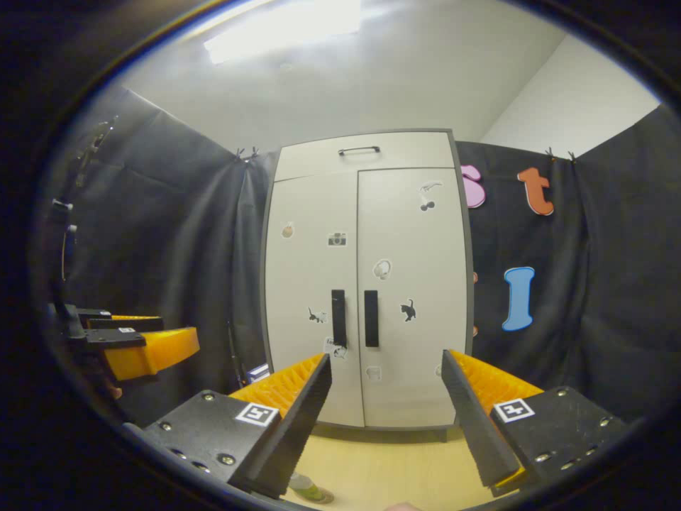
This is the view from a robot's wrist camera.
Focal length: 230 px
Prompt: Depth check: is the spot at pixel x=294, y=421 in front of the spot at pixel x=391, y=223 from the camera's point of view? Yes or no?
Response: yes

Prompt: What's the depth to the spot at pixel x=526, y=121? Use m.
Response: roughly 1.062 m

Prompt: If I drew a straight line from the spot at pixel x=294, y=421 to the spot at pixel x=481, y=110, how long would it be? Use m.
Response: roughly 2.614 m

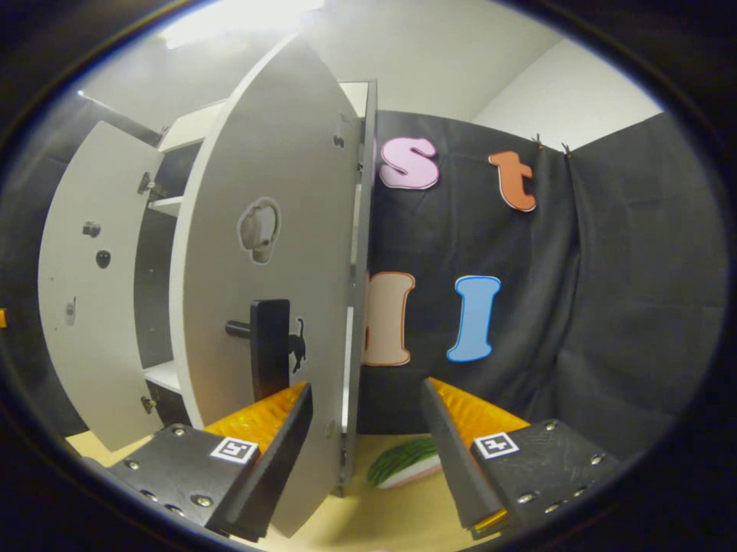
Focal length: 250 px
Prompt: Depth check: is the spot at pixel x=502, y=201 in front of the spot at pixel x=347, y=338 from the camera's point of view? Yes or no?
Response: no

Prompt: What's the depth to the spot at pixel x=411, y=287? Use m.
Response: roughly 0.723 m

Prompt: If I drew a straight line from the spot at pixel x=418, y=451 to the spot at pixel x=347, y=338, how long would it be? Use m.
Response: roughly 0.484 m

